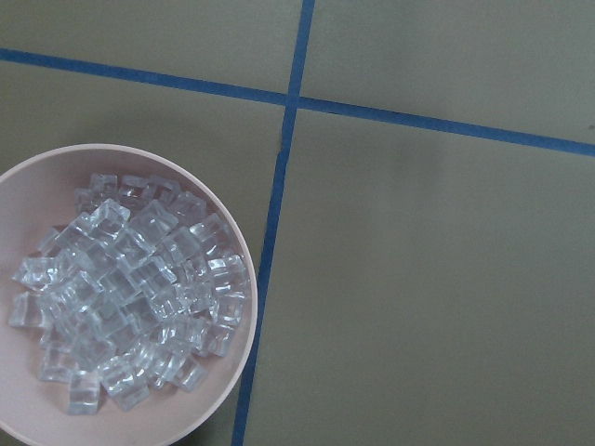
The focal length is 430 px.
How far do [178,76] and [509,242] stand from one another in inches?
12.59

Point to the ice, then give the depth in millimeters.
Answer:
(131, 297), 312 millimeters

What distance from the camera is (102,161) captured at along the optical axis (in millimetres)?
294

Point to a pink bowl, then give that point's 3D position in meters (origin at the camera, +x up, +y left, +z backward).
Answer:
[237, 373], at (-0.097, 0.039, -0.276)

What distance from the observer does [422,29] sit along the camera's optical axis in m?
0.369

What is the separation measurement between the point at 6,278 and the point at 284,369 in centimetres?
22.7

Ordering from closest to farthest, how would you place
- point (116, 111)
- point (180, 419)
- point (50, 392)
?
point (180, 419), point (50, 392), point (116, 111)

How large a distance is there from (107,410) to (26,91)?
270mm

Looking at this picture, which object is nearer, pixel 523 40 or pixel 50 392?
pixel 50 392

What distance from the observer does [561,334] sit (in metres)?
0.375

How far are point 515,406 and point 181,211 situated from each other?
1.077 feet

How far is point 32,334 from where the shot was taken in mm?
324

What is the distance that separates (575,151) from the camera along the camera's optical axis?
373mm

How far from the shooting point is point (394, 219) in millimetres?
371

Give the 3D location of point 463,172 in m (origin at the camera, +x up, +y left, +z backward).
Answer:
(0.043, -0.142, -0.372)

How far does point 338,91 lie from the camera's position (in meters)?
0.369

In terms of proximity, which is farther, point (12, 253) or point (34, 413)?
point (12, 253)

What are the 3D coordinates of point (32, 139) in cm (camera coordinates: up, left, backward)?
(7.0, 22.7, -36.5)

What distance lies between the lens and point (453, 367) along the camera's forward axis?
0.373 meters
